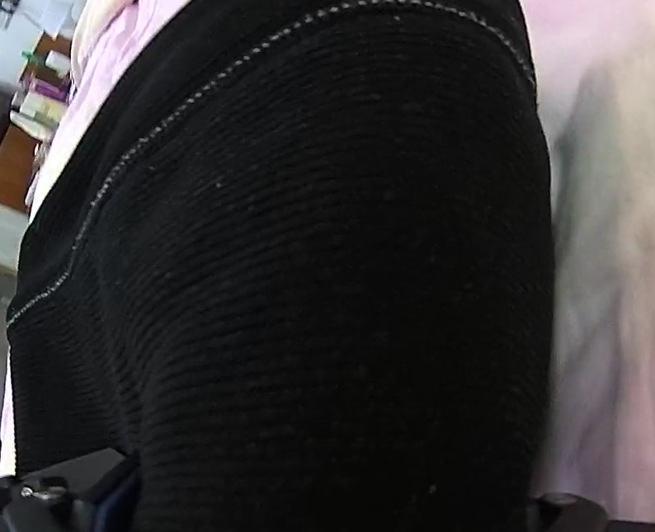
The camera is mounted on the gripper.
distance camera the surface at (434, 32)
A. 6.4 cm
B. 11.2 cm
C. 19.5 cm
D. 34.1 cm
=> B
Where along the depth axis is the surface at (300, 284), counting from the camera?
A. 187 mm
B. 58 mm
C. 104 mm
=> C
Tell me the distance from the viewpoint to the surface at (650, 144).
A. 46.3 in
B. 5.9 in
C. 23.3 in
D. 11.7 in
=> B
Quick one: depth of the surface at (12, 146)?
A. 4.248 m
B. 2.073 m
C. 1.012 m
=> B
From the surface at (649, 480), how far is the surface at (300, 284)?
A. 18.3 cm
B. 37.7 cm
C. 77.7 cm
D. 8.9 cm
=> D
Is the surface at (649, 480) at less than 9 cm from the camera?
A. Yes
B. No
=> B
